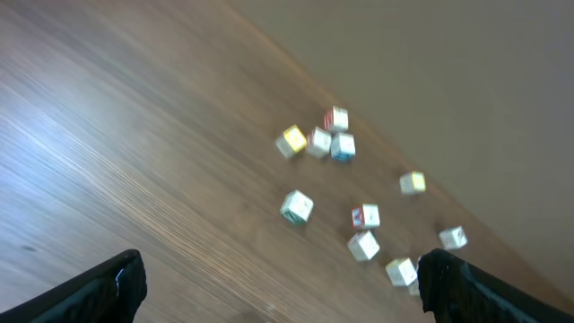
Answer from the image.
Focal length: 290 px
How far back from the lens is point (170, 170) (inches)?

14.4 in

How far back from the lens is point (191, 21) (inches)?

18.6 in

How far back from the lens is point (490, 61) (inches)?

15.8 in

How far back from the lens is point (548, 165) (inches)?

18.3 in

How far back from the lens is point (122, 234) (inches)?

12.4 in

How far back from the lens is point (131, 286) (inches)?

3.5 in

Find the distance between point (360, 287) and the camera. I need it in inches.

16.8 in

